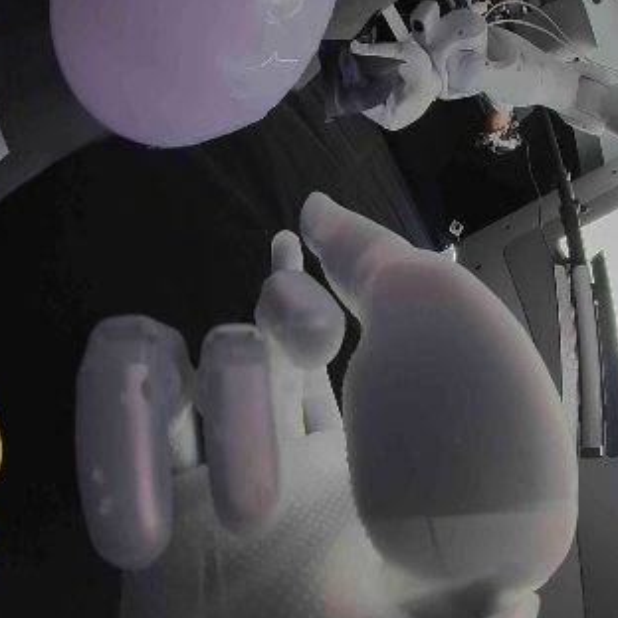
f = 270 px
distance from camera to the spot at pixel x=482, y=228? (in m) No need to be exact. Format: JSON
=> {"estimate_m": 2.42}
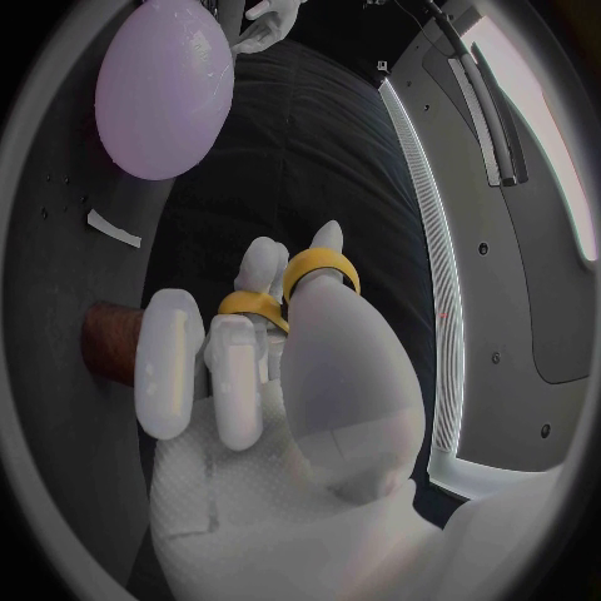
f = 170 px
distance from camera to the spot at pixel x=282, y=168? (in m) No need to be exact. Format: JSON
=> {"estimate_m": 0.75}
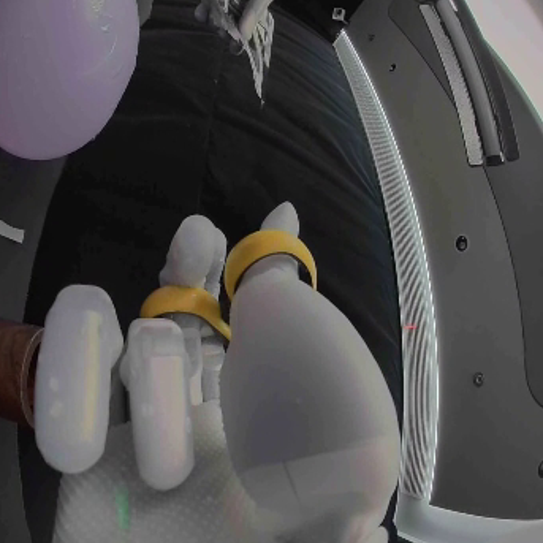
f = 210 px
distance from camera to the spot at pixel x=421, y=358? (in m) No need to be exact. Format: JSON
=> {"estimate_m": 1.15}
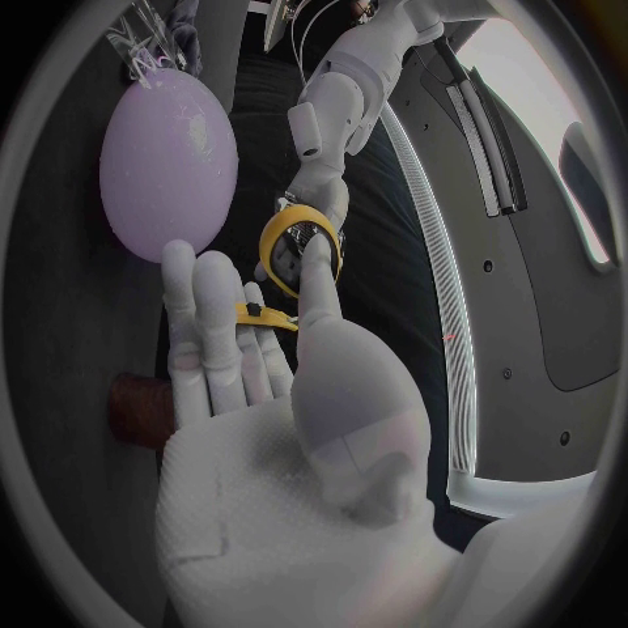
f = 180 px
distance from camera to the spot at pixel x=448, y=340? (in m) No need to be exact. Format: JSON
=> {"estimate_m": 1.15}
